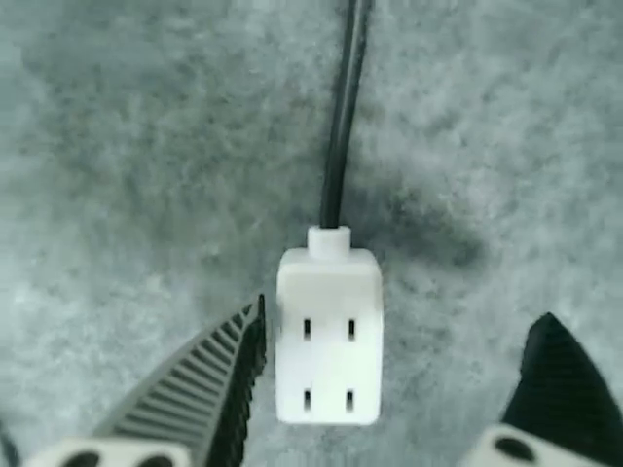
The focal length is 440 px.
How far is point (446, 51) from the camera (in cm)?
11.5
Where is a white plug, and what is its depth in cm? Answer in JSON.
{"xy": [329, 282], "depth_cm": 11.9}
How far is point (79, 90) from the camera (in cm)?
12.2
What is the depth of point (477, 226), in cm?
13.3
